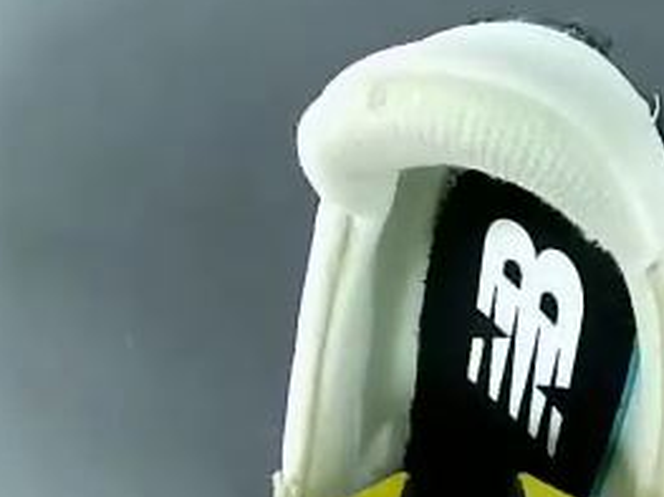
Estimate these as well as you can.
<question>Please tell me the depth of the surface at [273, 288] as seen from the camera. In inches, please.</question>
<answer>Maybe 7.8 in.</answer>
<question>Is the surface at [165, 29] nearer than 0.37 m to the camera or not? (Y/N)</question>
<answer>Y</answer>
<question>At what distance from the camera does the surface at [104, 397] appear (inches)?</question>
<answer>Around 10.0 in.</answer>
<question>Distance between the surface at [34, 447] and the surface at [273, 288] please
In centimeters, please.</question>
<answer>I'd say 24.1 cm.</answer>
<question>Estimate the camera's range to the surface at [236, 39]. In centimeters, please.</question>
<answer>I'd estimate 19.7 cm.</answer>
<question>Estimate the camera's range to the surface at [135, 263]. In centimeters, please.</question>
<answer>I'd say 23.0 cm.</answer>
